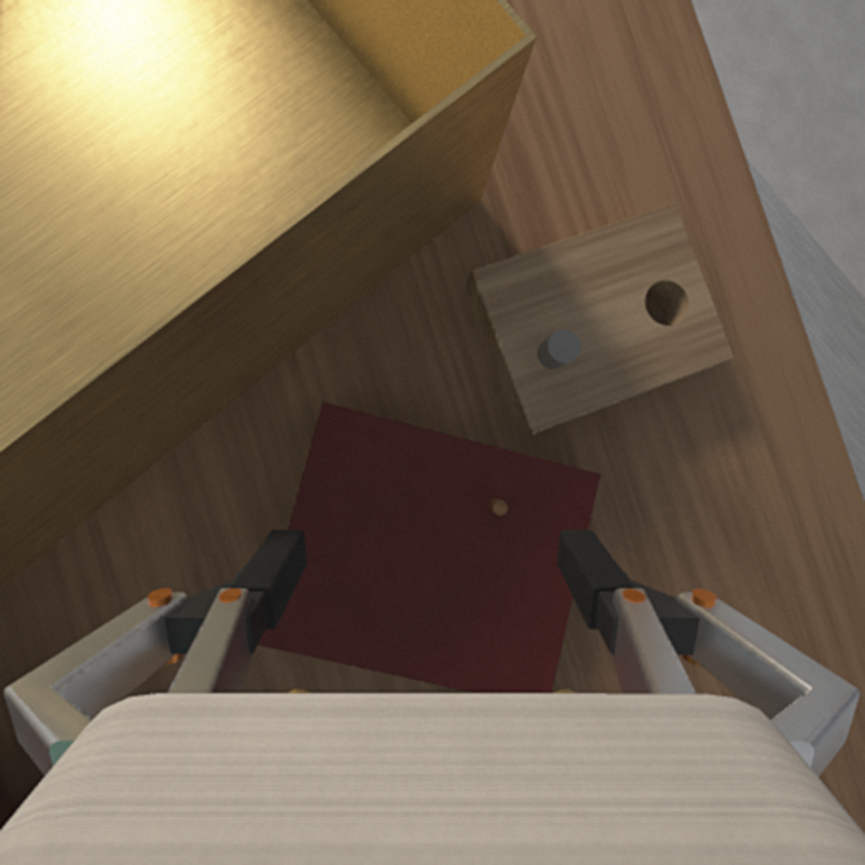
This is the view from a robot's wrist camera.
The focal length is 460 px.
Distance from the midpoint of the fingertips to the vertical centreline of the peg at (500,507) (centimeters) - 2.8 centimetres
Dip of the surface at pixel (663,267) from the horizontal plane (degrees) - 0°
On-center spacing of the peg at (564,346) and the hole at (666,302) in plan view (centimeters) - 4.9 centimetres
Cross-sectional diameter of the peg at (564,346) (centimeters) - 1.2 centimetres
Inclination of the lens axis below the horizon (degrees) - 84°
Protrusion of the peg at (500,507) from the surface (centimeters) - 0.7 centimetres
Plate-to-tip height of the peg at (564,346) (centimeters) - 1.2 centimetres
